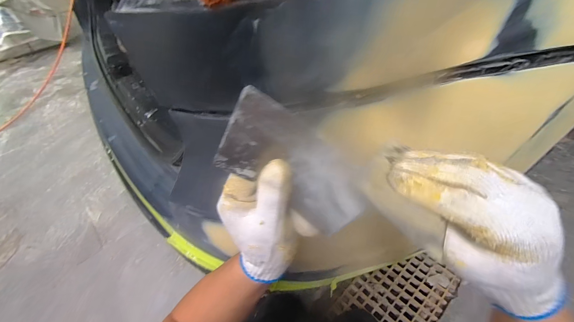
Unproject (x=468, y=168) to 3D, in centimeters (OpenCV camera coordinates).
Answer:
(13.0, 0.5, 18.1)

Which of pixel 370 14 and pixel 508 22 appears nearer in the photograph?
pixel 370 14

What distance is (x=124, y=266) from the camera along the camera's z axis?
1.125 metres

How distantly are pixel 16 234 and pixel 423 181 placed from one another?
201.2 centimetres

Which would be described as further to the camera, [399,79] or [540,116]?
[540,116]

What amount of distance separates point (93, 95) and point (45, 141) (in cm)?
153.5

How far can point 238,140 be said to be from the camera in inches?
7.70

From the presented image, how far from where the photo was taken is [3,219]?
58.00 inches

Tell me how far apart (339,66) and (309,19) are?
0.063 metres

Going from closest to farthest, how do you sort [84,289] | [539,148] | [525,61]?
[525,61] < [539,148] < [84,289]

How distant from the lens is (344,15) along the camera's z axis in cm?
21.9

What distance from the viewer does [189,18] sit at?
203 millimetres

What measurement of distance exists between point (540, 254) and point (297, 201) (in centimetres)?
17.0

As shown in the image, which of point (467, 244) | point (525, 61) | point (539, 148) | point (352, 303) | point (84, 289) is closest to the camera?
point (467, 244)

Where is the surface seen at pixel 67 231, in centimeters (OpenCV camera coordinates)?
(-114.2, 36.8, 131.6)

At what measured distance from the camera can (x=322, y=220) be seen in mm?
233

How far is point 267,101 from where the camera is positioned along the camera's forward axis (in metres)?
0.177

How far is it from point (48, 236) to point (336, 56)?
1.738 meters

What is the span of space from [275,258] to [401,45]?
0.855ft

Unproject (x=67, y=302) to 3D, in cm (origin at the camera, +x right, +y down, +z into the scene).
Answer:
(-91.4, 59.1, 105.4)

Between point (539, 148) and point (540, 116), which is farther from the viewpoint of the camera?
point (539, 148)

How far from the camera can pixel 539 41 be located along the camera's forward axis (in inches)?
13.43

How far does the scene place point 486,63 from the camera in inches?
13.34
